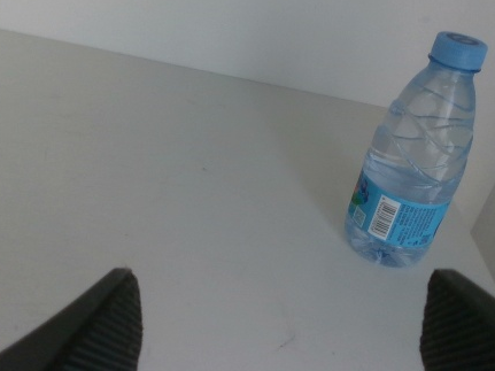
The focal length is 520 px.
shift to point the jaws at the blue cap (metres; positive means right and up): +0.114, +0.024
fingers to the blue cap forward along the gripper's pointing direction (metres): 0.221
